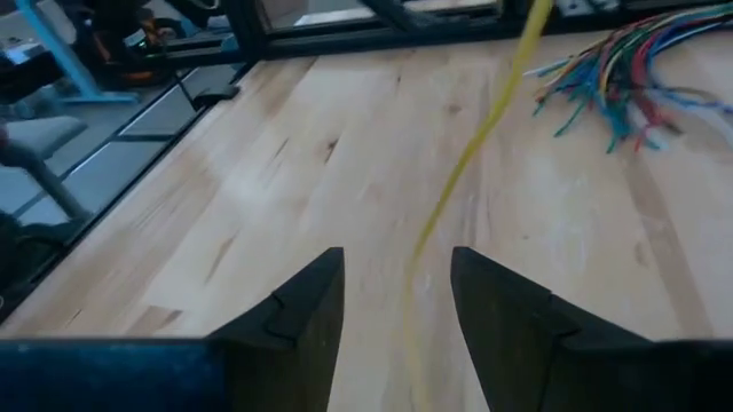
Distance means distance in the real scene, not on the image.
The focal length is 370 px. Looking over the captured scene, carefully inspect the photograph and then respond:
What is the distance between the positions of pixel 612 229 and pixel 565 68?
0.189m

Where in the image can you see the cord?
(459, 172)

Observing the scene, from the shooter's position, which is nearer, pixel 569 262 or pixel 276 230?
pixel 569 262

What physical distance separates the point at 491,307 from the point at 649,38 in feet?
1.226

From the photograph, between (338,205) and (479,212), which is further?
(338,205)

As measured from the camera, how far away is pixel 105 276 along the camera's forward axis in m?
0.263

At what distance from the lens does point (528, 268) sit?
0.668 ft

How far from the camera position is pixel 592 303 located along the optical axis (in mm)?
182

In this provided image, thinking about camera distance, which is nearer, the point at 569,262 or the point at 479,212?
the point at 569,262

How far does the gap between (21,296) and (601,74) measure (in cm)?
47.4

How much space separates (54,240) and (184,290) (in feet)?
0.484

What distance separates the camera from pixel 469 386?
6.54 inches

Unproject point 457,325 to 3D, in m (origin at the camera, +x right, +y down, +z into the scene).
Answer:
(0.047, 0.062, 0.188)

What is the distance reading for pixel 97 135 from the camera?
2190 millimetres

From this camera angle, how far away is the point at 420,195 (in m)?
0.262

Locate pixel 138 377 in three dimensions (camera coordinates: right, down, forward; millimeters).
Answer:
(-21, 16, 35)

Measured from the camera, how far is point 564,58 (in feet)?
1.178

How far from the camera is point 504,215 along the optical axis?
0.767ft
